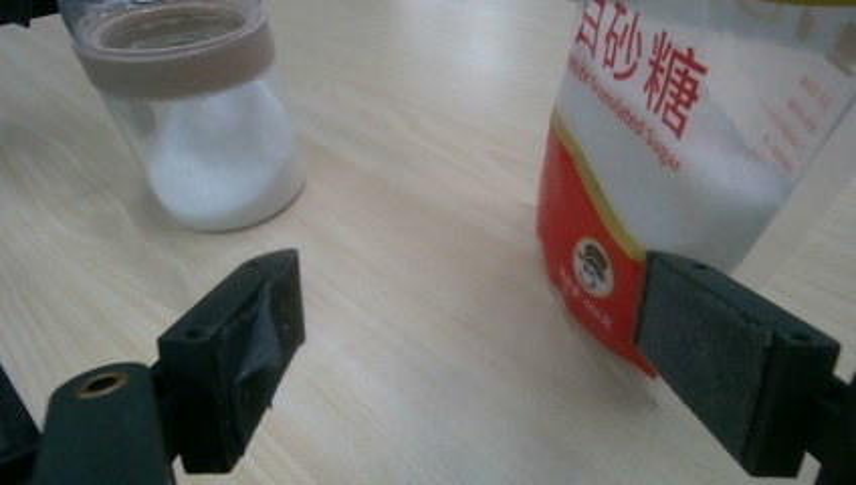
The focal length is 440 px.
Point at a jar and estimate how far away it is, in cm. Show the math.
Position in the image: (202, 112)
Opposite edges: (115, 123), (278, 85)
Size in the image = sqrt((278 - 115)^2 + (123 - 85)^2) = 167 px
True size: about 7.3 cm
Depth = focal length * true size / size in the image = 440 * 7.3 / 167 = 19.2 cm
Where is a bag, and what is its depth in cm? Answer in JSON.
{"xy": [677, 142], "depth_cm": 12.0}
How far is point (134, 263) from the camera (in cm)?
22.2
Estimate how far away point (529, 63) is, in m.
0.375
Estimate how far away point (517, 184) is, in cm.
25.8
